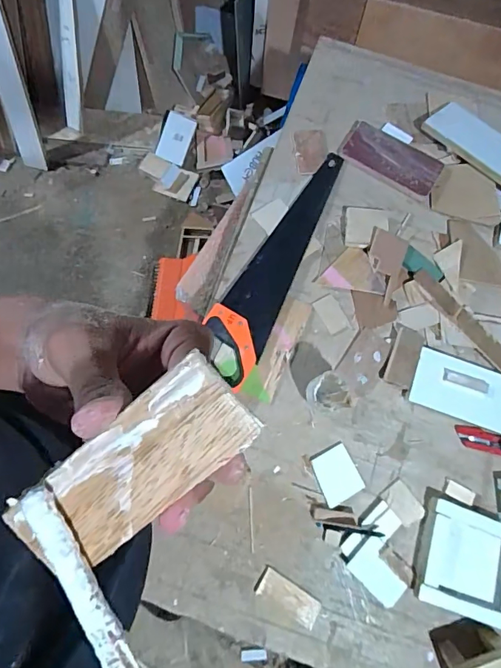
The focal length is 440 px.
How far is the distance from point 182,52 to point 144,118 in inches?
11.02

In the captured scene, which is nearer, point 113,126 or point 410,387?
point 410,387

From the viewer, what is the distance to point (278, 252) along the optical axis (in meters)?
0.801

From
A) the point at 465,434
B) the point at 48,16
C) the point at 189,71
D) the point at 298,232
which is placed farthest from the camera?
the point at 189,71

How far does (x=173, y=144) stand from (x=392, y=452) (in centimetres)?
134.3

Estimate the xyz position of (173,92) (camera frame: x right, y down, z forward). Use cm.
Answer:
(-29.4, -93.0, 163.0)

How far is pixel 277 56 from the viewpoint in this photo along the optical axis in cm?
144.5

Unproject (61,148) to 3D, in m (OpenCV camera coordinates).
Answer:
(-0.698, -0.694, 1.629)

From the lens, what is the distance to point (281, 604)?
685 millimetres

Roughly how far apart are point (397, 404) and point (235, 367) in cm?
27.9

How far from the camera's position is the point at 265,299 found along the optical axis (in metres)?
0.790

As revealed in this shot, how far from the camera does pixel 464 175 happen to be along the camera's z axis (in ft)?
2.688

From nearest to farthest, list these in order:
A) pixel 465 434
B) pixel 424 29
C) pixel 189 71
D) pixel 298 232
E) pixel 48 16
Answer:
pixel 465 434 < pixel 298 232 < pixel 424 29 < pixel 48 16 < pixel 189 71

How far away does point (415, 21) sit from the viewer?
3.814ft

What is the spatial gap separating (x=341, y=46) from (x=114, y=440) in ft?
3.397

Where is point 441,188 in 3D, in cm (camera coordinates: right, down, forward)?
(37.7, -28.7, 81.8)

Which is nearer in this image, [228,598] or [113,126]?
[228,598]

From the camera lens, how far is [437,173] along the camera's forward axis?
816 mm

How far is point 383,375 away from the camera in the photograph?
0.749 metres

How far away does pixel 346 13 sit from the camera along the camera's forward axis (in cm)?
116.4

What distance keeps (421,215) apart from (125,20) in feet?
4.326

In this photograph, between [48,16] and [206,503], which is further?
[48,16]

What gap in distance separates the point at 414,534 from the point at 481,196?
2.006 feet
